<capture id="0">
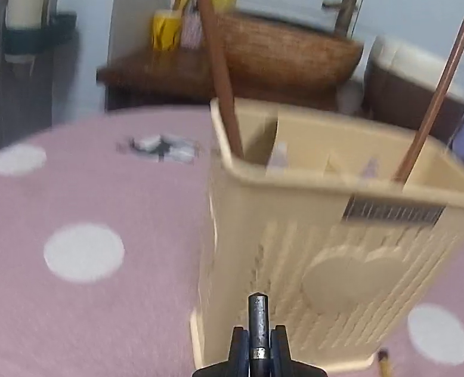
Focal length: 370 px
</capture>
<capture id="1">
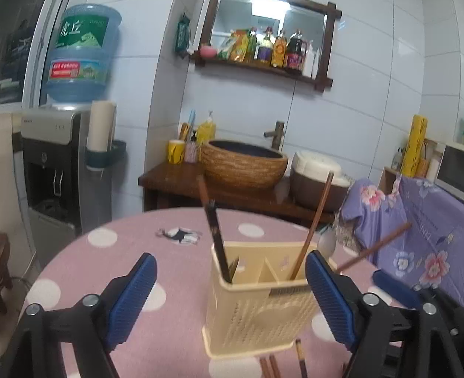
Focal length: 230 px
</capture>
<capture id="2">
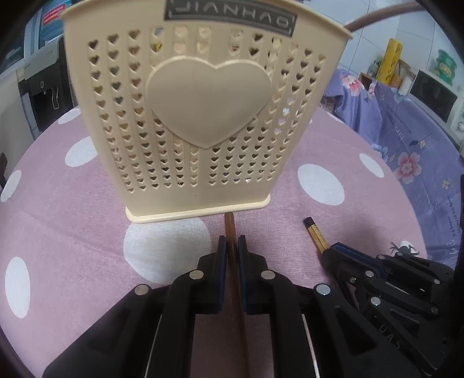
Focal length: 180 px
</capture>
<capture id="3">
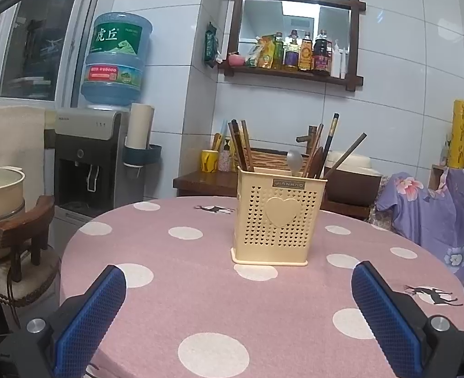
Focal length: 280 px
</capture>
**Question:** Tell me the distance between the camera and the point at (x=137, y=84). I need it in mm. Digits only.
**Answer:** 1048

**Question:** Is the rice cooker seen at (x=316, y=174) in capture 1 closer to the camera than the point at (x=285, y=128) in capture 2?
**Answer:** no

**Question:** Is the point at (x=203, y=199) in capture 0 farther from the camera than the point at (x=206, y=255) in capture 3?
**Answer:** no

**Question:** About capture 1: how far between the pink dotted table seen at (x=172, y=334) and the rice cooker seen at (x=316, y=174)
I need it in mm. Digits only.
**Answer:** 677

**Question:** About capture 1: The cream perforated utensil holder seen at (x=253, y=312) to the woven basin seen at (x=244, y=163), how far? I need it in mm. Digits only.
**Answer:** 652

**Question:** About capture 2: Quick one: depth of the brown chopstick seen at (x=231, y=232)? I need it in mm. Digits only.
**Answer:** 137

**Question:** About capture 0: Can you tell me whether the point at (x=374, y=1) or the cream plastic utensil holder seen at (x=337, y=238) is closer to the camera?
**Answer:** cream plastic utensil holder seen at (x=337, y=238)

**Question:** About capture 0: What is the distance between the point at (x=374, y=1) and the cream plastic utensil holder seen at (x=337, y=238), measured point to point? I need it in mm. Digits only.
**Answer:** 1112

